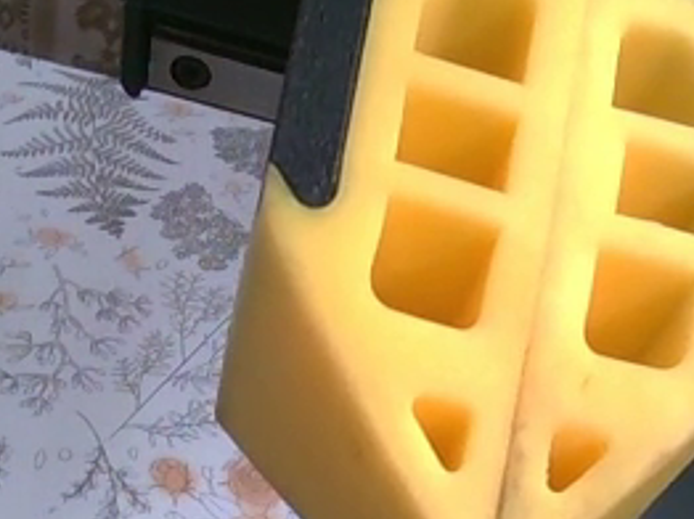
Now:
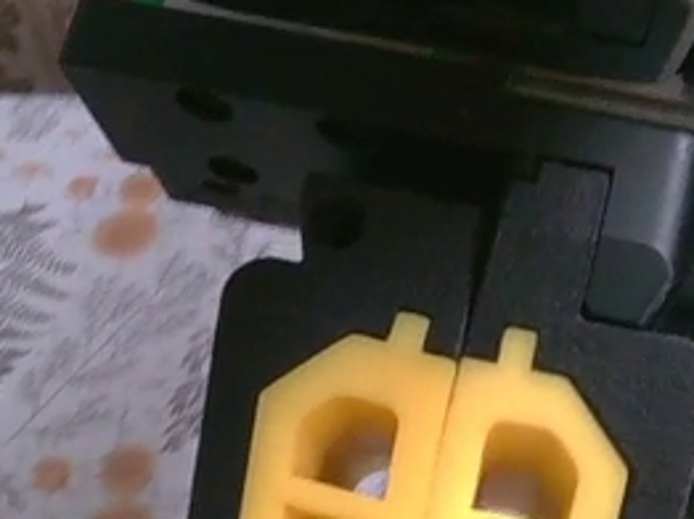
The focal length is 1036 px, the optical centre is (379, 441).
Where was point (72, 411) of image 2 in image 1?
out of view
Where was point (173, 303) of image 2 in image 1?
out of view
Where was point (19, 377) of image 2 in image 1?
out of view
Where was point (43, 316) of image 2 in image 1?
out of view
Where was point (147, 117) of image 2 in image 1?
moved
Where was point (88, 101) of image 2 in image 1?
moved
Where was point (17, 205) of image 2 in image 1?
out of view
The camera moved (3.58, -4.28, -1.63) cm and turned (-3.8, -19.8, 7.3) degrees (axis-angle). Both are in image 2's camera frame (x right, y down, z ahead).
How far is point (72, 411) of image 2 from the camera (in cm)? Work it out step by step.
Same point in image 1: out of view, so can't triangulate
Depth ≈ 54.3 cm
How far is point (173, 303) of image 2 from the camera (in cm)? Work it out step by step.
Same point in image 1: out of view, so can't triangulate
Depth ≈ 58.5 cm
